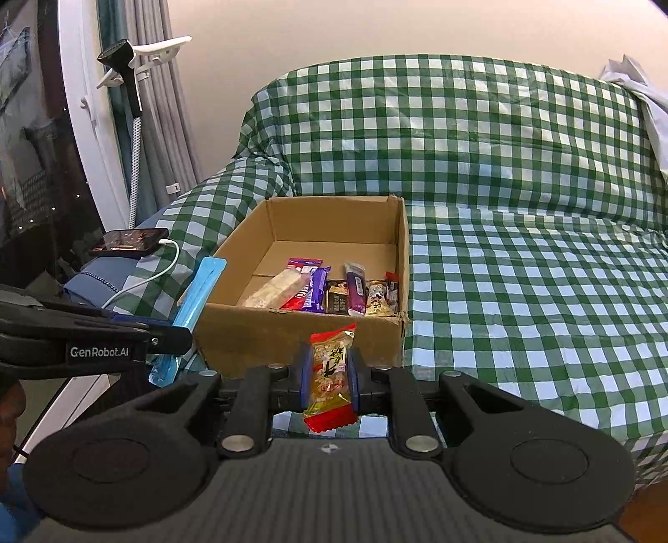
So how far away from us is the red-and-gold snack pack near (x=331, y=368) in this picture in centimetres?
14 cm
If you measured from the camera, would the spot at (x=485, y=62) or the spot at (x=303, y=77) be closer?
the spot at (x=485, y=62)
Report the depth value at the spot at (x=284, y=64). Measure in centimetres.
86 cm
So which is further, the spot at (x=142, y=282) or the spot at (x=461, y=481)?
the spot at (x=142, y=282)
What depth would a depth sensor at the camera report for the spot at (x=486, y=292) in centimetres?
52 cm
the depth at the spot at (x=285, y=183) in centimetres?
83 cm
